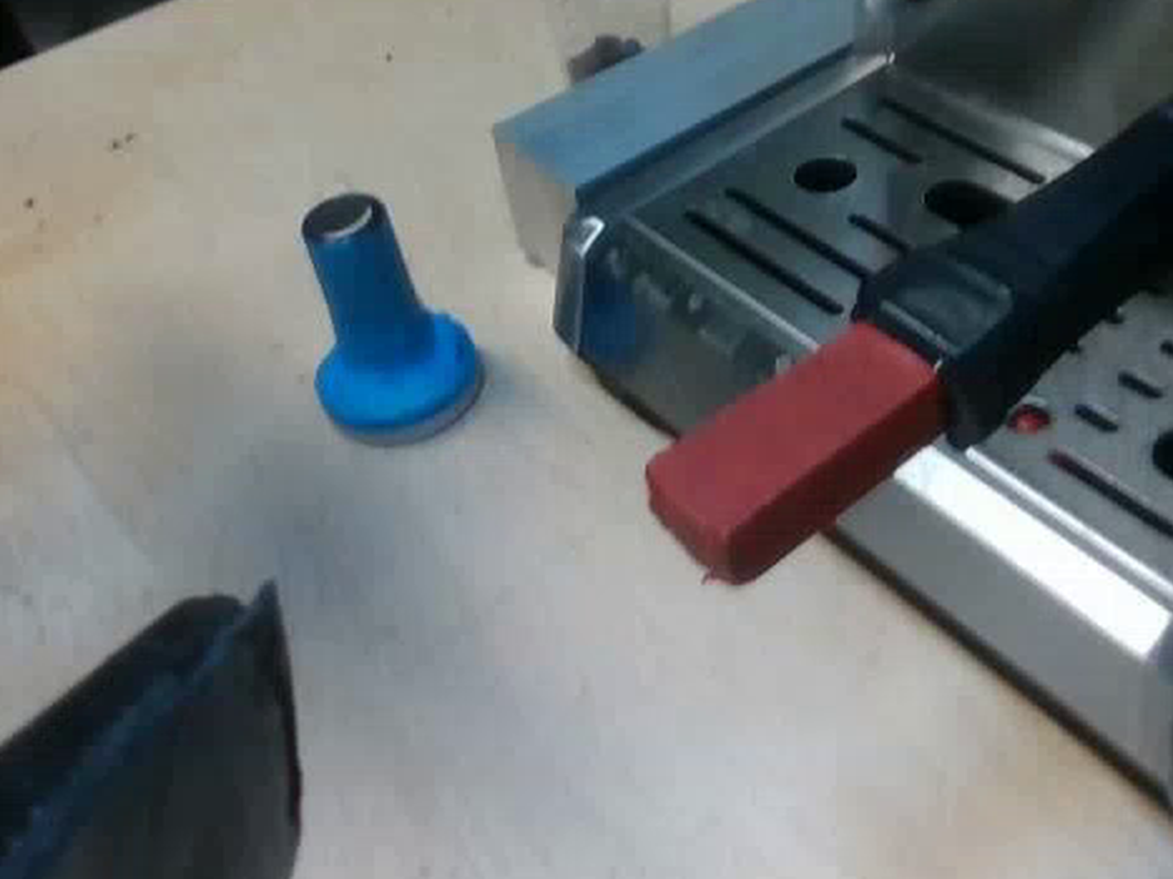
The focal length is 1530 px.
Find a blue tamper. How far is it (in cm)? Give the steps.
Pixel: (400, 377)
Edges: (302, 227), (435, 431)
Size in pixels = sqrt((435 - 302)^2 + (431 - 227)^2) = 244 px
Real size: about 7.4 cm
Depth = focal length * real size / size in pixels = 1530 * 7.4 / 244 = 46.4 cm
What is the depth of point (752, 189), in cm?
45.1
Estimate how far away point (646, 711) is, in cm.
38.6
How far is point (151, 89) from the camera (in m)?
0.65
